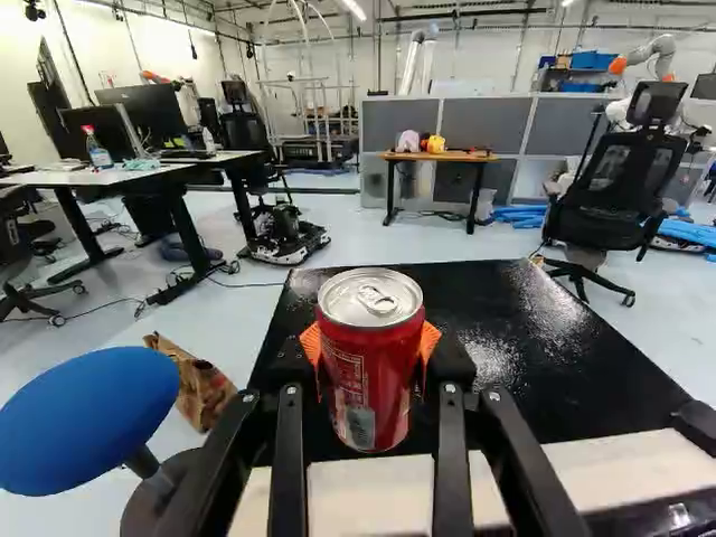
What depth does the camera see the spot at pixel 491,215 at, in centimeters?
297.3
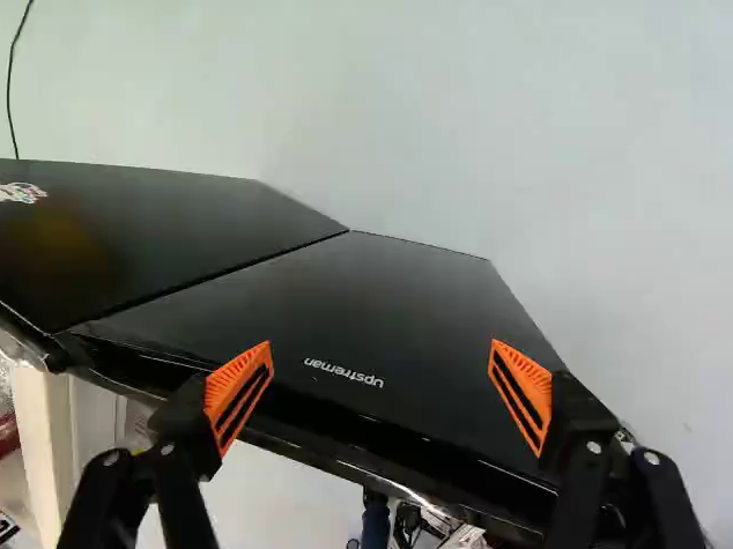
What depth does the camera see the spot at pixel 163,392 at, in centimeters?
21.4
